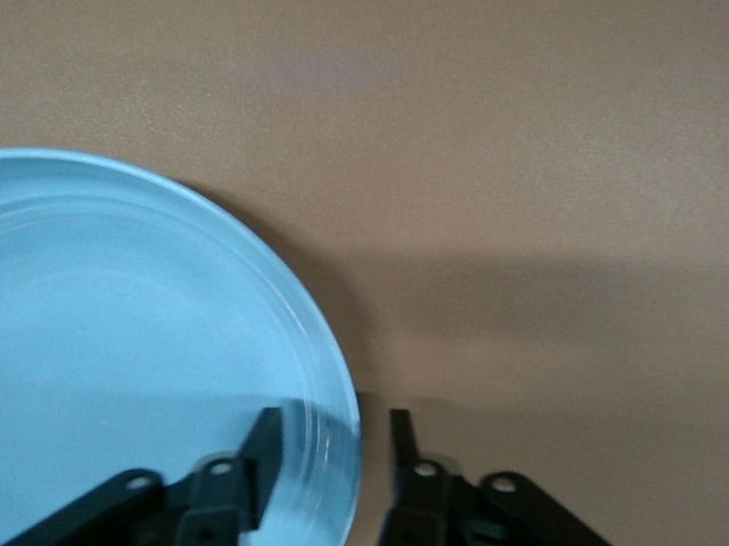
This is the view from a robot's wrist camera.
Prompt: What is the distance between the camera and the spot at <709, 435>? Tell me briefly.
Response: The spot at <709, 435> sits about 17.9 centimetres away.

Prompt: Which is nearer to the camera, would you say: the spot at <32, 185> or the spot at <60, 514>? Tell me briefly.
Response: The spot at <60, 514> is in front.

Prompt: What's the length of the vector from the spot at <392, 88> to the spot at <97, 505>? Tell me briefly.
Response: About 14.9 centimetres, straight-line.

